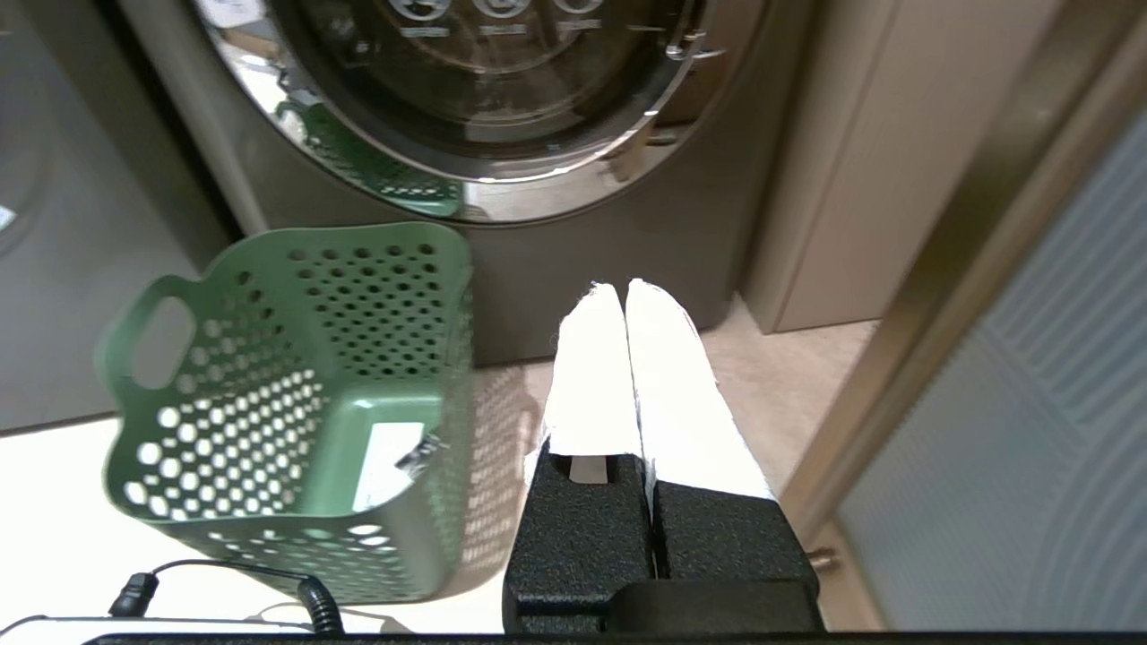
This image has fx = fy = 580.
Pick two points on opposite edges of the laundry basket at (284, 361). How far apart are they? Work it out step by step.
True size ≈ 37.6 cm
Endpoints: (283, 230), (286, 568)
Size in pixels = √((286 - 283)² + (568 - 230)²) = 338 px
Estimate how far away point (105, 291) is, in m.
0.71
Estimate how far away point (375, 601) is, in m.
0.68
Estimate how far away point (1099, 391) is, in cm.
33.7
